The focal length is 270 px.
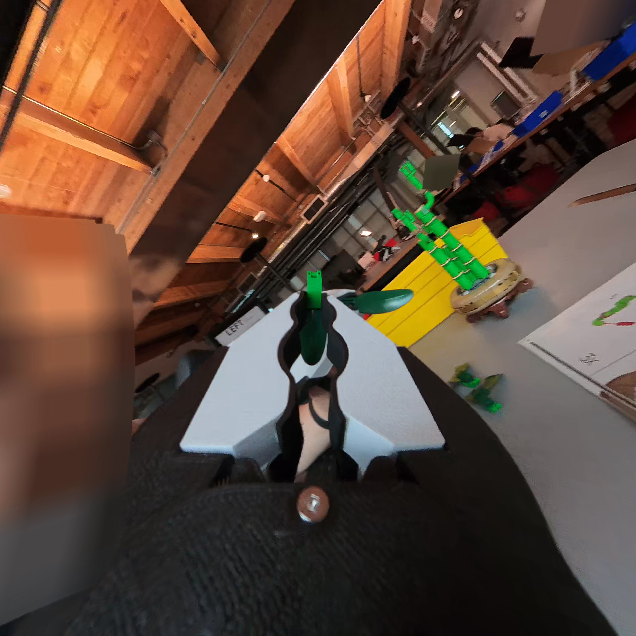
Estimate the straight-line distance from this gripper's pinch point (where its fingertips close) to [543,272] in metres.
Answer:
0.397

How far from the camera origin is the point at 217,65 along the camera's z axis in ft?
8.222

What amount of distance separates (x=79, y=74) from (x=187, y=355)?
3168 millimetres

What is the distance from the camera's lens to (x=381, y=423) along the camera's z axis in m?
0.069

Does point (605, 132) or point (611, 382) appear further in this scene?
point (605, 132)

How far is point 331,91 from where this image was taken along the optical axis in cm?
456.1

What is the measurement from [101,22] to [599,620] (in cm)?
332.1

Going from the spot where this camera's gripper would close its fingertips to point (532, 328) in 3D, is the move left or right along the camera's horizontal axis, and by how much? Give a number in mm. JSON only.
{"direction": "right", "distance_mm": 247}

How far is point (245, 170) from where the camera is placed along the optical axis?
279.0 cm

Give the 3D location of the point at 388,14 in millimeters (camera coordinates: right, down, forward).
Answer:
(1082, -4690, 4122)

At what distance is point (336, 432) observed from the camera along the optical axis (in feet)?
0.251

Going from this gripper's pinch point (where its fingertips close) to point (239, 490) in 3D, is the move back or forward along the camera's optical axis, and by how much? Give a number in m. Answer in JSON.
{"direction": "back", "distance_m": 0.101}

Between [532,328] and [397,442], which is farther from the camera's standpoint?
[532,328]

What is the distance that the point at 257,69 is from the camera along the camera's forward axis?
2.548 metres

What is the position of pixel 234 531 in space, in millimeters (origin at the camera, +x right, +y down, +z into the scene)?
(-15, 37, 47)

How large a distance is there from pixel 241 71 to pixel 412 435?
3.562 metres

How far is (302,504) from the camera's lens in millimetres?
51

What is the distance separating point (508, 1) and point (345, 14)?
15.298ft

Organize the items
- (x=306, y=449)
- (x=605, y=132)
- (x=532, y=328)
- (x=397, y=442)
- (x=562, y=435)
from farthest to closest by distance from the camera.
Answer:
(x=605, y=132) > (x=306, y=449) > (x=532, y=328) > (x=562, y=435) > (x=397, y=442)

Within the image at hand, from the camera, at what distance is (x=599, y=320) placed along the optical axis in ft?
0.795

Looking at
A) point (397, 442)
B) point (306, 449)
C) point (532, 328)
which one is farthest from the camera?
point (306, 449)

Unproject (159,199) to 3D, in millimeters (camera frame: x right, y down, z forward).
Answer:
(-1811, -1346, 3042)

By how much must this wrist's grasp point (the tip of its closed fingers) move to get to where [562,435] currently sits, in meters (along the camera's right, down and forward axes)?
(0.176, 0.097, 0.038)

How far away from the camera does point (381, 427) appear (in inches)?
2.67

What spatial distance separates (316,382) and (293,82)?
3.247 meters

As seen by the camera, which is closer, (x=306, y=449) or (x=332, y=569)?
(x=332, y=569)

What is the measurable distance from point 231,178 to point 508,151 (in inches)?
107.56
